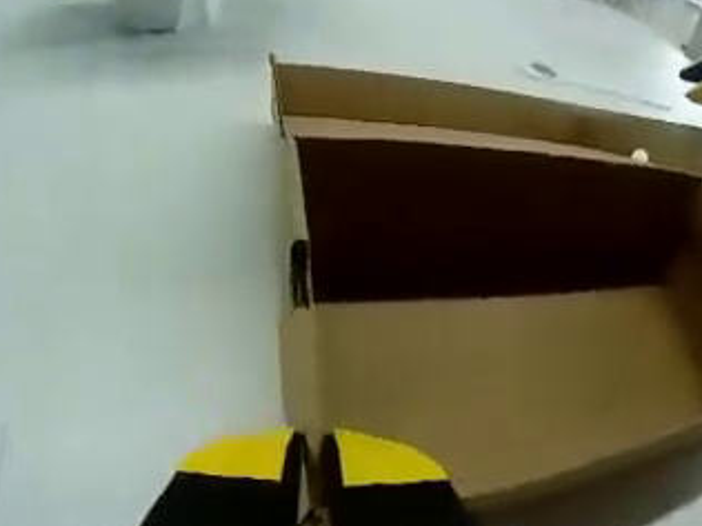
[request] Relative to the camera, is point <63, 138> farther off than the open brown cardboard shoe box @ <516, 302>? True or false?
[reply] True.
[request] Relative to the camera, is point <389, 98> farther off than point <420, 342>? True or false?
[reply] True.
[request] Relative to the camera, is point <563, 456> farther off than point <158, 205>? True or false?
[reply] False.
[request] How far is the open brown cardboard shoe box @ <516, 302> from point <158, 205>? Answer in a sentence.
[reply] They're about 23.1 cm apart.
